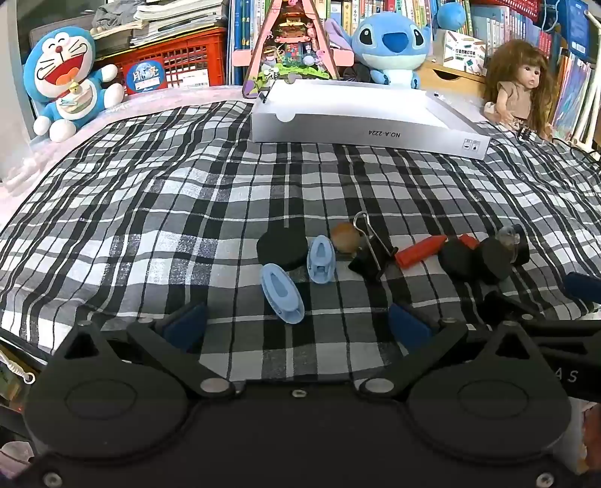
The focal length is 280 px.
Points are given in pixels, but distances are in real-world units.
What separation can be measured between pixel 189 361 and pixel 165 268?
0.116 metres

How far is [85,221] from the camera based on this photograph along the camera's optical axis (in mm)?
202

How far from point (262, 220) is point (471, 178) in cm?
23.5

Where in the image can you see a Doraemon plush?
(67,82)

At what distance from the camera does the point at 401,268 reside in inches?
6.93

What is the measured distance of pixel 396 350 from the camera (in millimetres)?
134

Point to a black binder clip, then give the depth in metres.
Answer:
(371, 255), 0.173 metres

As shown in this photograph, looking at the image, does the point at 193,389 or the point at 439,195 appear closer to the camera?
the point at 193,389

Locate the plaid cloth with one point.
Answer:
(150,225)

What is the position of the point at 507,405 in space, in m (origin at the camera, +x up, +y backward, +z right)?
(-0.038, -0.040, 0.047)

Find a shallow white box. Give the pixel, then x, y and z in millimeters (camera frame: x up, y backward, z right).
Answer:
(360, 124), at (123, -285, 68)

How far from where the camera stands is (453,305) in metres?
0.155

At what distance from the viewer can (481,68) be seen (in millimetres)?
487

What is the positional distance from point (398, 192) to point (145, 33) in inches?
23.72

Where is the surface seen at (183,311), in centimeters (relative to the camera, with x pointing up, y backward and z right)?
(-3.4, -11.7, -5.2)

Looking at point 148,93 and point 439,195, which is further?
point 148,93

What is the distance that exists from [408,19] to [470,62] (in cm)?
23.8

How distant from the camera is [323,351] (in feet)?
0.442

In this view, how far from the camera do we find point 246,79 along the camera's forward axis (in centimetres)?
45.1

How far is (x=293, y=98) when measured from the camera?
0.433m

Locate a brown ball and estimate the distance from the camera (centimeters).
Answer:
(346,236), 18.3 centimeters

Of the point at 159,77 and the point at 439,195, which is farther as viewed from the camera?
the point at 159,77

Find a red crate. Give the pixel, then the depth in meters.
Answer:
(176, 63), 0.486 meters
